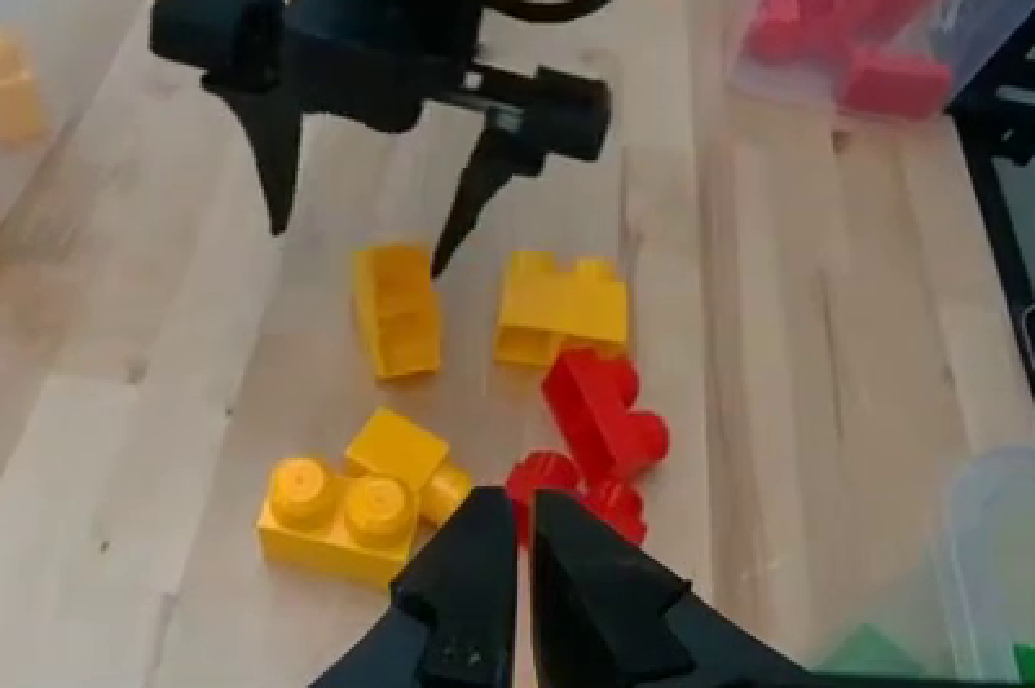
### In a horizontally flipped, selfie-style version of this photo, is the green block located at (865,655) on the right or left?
left

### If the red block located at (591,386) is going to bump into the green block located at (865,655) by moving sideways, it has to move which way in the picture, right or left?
right

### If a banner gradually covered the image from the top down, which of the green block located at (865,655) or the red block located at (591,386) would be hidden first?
the red block

